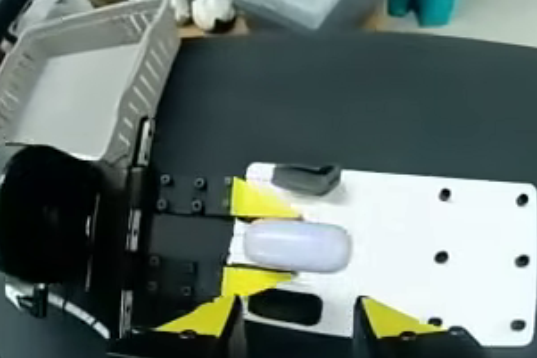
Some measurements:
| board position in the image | x=470, y=248 |
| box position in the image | x=86, y=77 |
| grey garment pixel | Grey garment not found |
